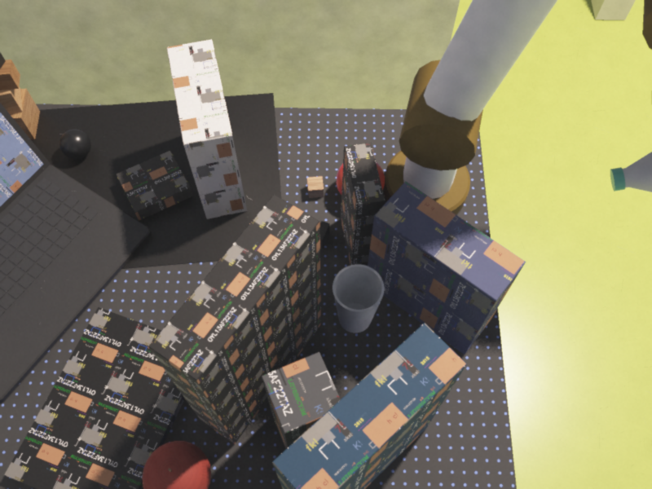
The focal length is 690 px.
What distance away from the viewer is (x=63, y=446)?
87.3 centimetres

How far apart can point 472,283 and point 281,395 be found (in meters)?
0.25

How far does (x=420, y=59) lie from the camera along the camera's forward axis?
152.1 cm

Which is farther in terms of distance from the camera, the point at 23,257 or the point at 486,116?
the point at 486,116

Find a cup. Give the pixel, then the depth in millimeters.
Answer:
[357, 295], 958 millimeters

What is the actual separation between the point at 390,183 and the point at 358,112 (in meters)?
0.17

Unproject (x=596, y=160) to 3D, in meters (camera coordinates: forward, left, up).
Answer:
(1.841, -0.723, 0.226)

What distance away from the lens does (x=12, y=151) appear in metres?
1.01

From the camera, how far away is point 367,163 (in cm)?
86.3

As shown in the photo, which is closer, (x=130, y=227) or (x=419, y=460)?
(x=419, y=460)

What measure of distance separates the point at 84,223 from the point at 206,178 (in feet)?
0.71

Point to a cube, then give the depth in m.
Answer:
[315, 187], 1.043 m

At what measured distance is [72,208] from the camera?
3.399 ft

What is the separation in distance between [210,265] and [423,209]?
34.8 centimetres

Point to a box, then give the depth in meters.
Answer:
(439, 266), 0.805 meters

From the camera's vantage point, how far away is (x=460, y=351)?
0.95m

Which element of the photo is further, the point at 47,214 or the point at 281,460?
the point at 47,214

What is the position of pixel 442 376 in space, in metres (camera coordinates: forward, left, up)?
(0.642, -0.109, -0.124)

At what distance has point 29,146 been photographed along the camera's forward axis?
103.2 centimetres

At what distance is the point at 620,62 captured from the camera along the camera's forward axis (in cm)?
199.4
